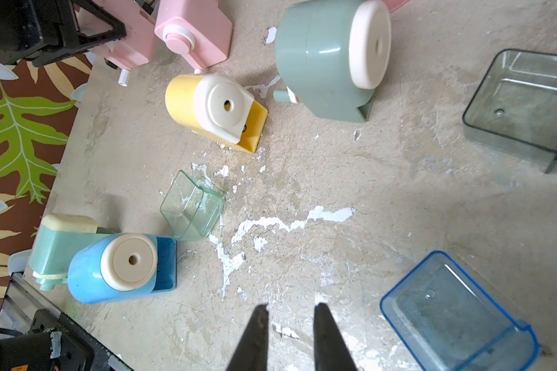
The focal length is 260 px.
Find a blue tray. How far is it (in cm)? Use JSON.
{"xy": [456, 325], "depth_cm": 15.6}
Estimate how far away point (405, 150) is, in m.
0.20
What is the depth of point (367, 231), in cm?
19.7
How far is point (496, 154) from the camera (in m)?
0.17
